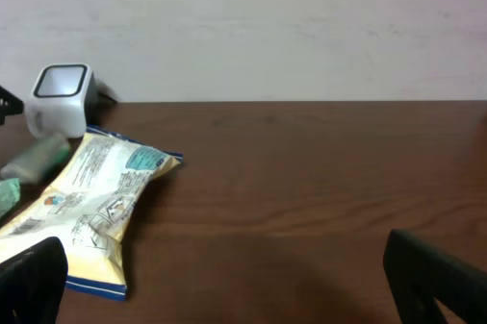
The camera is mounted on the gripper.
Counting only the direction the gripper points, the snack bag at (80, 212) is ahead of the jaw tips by 0.164 meters.
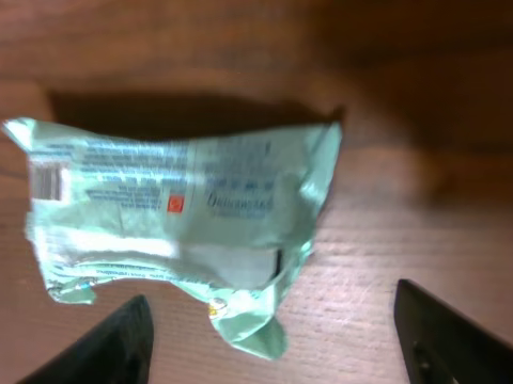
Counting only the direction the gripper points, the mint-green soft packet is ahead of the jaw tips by 0.023 meters.
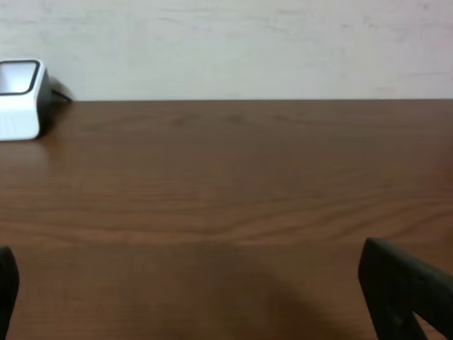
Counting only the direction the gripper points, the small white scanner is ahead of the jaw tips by 0.378 meters.
